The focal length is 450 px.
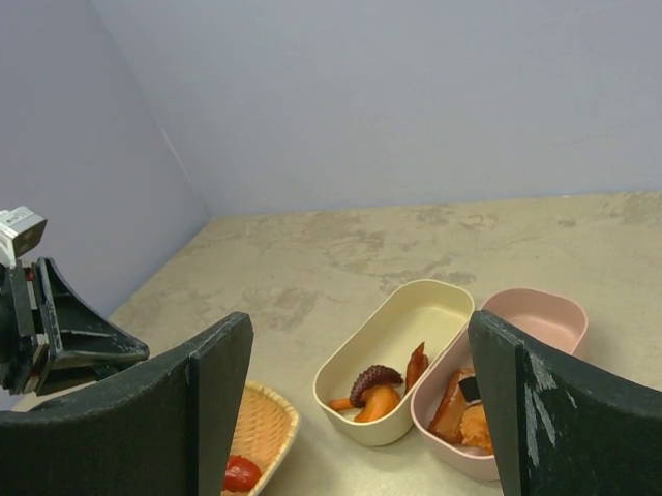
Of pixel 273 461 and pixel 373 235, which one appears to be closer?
pixel 273 461

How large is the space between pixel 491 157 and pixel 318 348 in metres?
0.369

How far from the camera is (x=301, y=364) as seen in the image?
0.531 meters

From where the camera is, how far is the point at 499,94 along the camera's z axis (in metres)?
0.584

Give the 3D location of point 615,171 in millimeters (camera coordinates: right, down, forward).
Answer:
(381, -104, 570)

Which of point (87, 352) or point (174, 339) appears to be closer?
point (87, 352)

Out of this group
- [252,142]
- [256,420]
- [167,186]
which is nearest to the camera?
[256,420]

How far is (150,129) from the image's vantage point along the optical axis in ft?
2.927

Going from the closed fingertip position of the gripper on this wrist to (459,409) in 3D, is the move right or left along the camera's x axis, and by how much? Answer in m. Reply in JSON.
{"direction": "right", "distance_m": 0.103}

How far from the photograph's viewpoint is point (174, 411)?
0.294 ft

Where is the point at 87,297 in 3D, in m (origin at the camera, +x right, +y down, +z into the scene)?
(-0.408, 0.083, 0.784)

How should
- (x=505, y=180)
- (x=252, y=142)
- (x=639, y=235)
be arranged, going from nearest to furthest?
(x=639, y=235) < (x=505, y=180) < (x=252, y=142)

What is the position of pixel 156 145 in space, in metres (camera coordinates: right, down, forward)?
(-0.337, -0.200, 0.903)

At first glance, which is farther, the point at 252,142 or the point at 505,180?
the point at 252,142

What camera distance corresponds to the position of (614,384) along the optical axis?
0.266 feet

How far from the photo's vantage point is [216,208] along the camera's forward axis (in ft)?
3.214

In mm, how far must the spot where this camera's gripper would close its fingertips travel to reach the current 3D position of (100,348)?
328

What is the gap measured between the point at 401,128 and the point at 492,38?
7.07 inches

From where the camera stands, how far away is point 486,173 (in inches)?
25.82

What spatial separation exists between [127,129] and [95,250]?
23.1cm

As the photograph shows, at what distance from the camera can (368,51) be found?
0.631 meters

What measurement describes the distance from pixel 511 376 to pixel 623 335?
0.383m

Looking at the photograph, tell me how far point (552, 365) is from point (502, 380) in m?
0.025

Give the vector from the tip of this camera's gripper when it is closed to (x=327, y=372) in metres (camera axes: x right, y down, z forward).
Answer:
(-0.013, 0.097, 0.306)

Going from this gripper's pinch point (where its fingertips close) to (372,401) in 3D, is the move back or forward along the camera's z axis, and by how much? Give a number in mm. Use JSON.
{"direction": "forward", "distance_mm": 270}

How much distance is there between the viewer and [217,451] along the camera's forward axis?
0.116 metres
